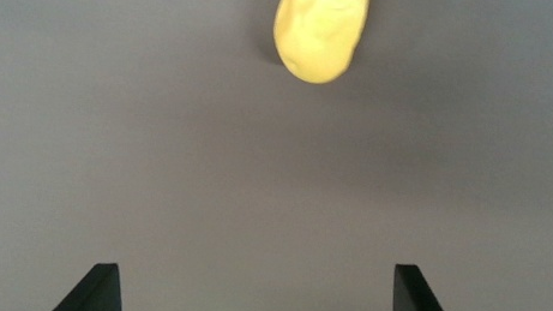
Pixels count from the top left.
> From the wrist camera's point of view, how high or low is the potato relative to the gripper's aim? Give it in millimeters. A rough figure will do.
113 mm up
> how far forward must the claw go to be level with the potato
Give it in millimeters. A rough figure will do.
132 mm
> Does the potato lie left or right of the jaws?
Right
